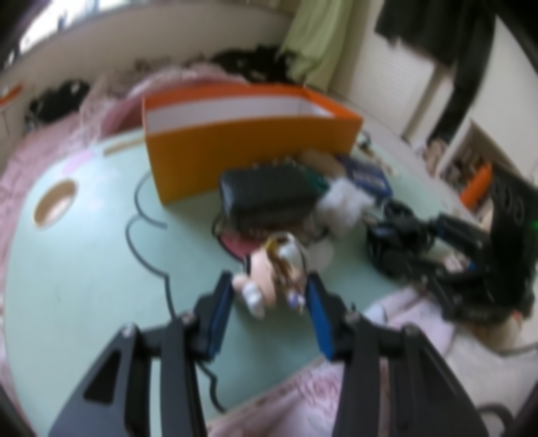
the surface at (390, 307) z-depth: 11.4 cm
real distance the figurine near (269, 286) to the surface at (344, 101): 117.4 cm
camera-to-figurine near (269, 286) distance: 10.2 cm
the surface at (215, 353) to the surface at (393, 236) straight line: 14.1 cm
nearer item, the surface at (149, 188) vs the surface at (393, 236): the surface at (393, 236)
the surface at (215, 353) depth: 6.6 cm
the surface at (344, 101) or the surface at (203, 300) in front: the surface at (203, 300)
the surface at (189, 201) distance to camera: 17.1 cm
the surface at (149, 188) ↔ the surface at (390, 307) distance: 22.6 cm
